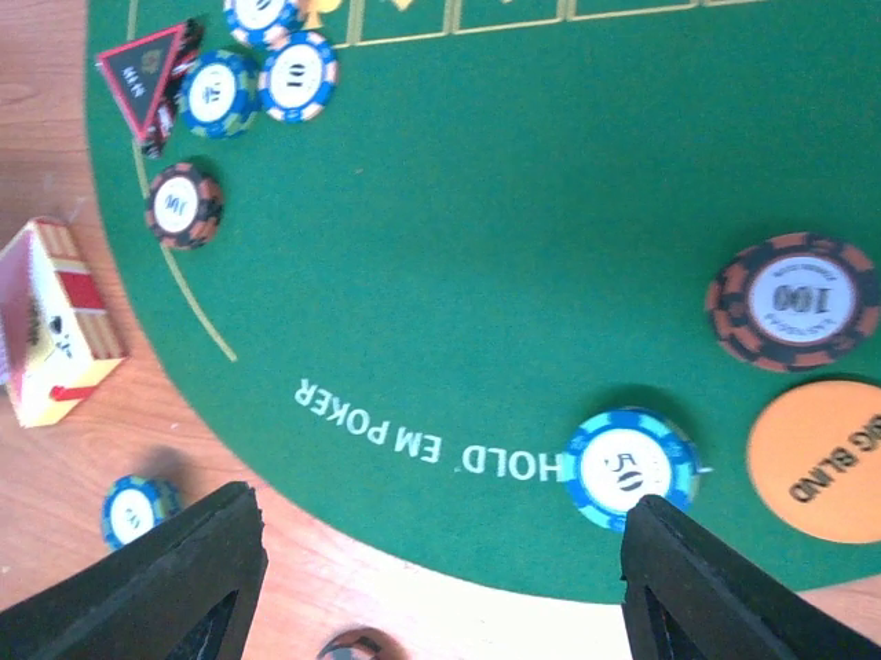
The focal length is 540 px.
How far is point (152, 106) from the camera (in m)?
0.261
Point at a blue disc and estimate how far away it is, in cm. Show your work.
Position in the image: (625, 454)
Edge pixels: (566, 487), (690, 445)
Size in the image = √((690 − 566)² + (487 − 445)²) = 131 px
Actual size ≈ 4.2 cm
Distance = focal length × actual size / size in the image = 540 × 4.2 / 131 = 17.3 cm
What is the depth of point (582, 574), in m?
0.193
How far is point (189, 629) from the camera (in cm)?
7.1
